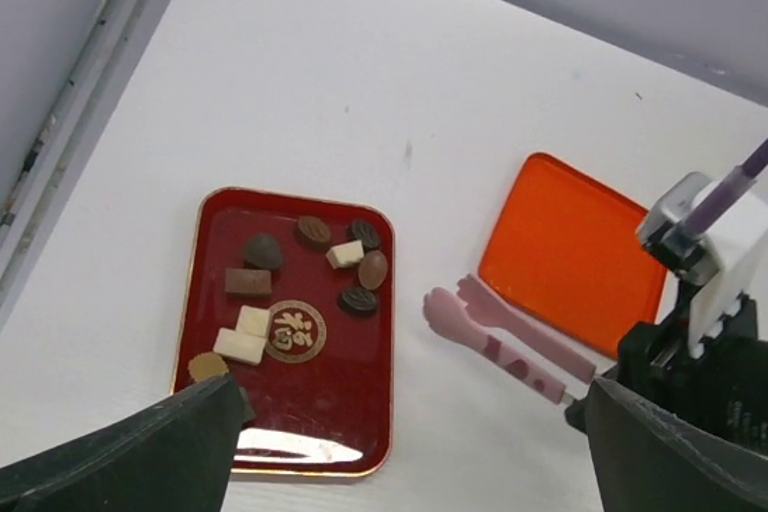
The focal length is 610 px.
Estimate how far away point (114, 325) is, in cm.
47.0
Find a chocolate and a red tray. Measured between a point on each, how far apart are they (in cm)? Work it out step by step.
Chocolate: pixel (374, 265), depth ~ 53.0 cm
Red tray: pixel (320, 391), depth ~ 49.5 cm
Gap across the image ~ 11.3 cm
Depth gap = 53.0 - 49.5 = 3.5 cm
Total distance = sqrt(gap across the image**2 + depth gap**2) = sqrt(11.3**2 + 3.5**2) = 11.8 cm
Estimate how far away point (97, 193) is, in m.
0.505
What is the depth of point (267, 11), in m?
0.627
